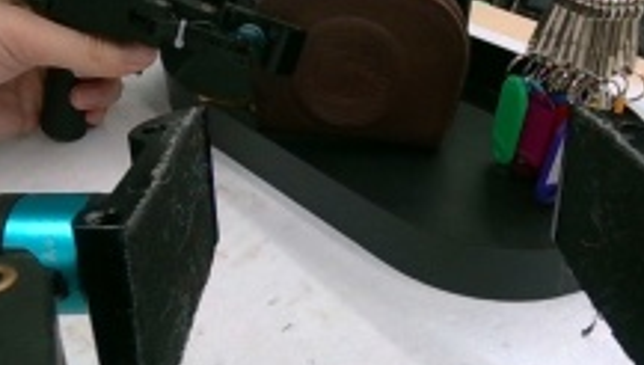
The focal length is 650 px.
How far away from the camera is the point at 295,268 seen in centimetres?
28.0

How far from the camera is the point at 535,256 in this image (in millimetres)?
246

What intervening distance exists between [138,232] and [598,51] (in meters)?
0.24

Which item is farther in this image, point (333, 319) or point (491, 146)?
point (491, 146)

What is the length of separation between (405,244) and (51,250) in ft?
0.64

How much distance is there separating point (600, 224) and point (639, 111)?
0.32 meters

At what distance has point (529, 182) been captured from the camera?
12.64 inches

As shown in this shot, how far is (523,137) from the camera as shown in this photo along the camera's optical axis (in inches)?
11.91

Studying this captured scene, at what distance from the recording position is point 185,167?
0.315ft

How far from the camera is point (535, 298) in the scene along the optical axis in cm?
26.2

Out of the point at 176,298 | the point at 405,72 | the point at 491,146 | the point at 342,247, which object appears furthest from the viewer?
the point at 491,146

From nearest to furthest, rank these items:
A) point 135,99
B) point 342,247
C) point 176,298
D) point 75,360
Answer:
point 176,298
point 75,360
point 342,247
point 135,99

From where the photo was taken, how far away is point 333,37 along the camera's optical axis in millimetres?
306

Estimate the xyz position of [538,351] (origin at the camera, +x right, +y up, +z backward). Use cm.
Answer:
(8.3, -6.5, -24.4)

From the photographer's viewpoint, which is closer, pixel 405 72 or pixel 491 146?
pixel 405 72

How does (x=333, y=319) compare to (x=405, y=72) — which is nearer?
(x=333, y=319)

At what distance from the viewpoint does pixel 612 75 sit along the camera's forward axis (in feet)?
0.88

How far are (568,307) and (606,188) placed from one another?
18.6cm

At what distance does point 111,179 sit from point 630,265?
0.29m

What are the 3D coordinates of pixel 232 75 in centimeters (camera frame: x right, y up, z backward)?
(-4.6, 5.5, -33.6)

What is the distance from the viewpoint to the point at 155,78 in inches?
16.11

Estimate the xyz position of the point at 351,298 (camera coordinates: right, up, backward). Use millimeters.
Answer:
(12, -48, -267)

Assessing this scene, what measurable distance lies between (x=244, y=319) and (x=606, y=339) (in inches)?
5.61
